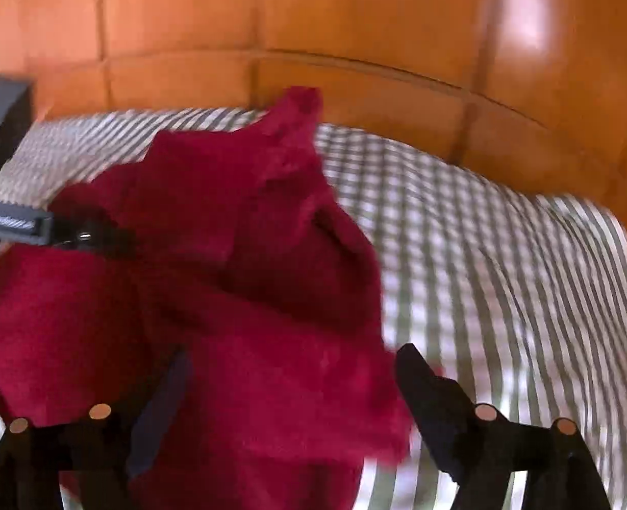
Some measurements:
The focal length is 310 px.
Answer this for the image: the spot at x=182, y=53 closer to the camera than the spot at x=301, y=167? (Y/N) N
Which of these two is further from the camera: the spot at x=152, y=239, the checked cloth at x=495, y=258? checked cloth at x=495, y=258
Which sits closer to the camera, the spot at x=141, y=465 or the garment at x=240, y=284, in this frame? spot at x=141, y=465
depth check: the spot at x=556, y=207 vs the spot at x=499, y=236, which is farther spot at x=556, y=207
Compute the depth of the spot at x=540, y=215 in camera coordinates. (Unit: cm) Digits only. 39.6
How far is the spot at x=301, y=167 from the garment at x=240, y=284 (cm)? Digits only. 16.3
